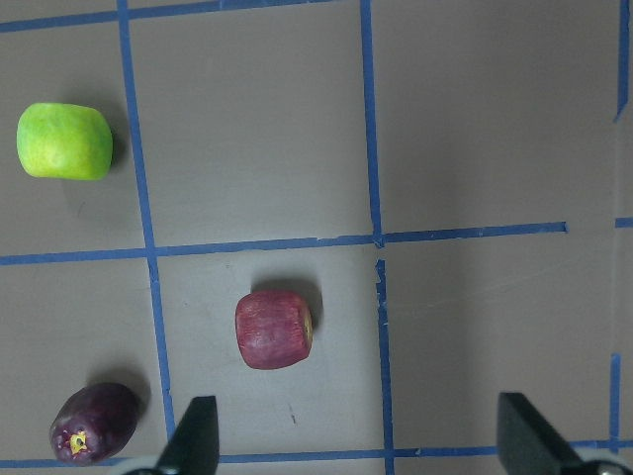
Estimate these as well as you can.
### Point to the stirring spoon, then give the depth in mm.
I can't tell, because I don't see any stirring spoon.

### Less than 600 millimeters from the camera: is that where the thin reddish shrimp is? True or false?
I can't spot any thin reddish shrimp.

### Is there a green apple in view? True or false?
True

